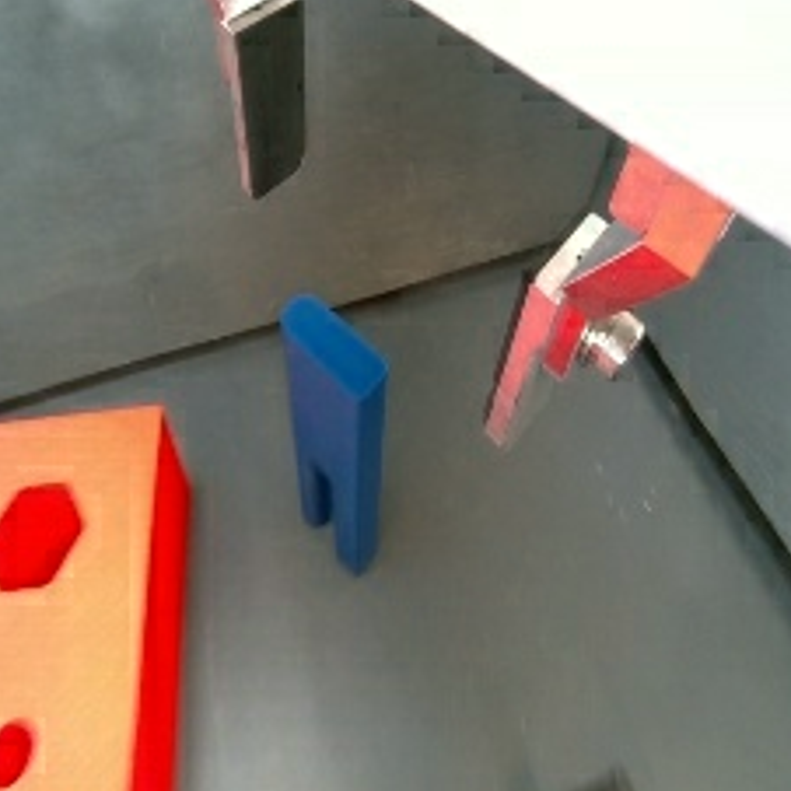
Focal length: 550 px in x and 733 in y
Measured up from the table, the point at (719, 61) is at 7.9 inches.
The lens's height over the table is 9.2 inches.
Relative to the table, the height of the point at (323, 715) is 0.0 inches.
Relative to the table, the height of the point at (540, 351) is 5.8 inches.
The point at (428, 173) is 1.6 inches above the table.
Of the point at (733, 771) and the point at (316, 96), the point at (316, 96) is higher.
